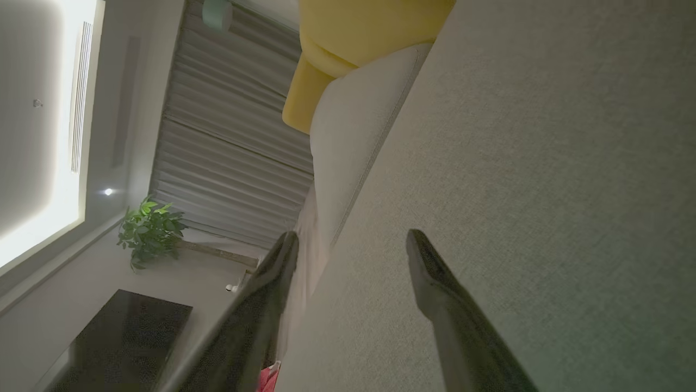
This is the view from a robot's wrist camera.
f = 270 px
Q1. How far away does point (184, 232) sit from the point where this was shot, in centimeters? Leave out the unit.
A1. 375

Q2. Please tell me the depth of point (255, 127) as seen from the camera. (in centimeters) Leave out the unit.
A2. 353

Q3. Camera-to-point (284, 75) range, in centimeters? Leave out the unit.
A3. 332

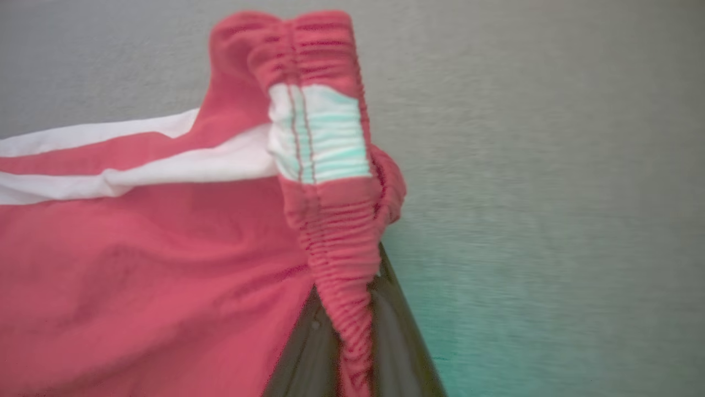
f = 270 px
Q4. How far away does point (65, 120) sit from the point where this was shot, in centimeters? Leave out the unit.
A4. 18

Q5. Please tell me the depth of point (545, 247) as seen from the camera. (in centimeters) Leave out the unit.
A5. 12

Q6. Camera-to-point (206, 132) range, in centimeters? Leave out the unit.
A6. 12

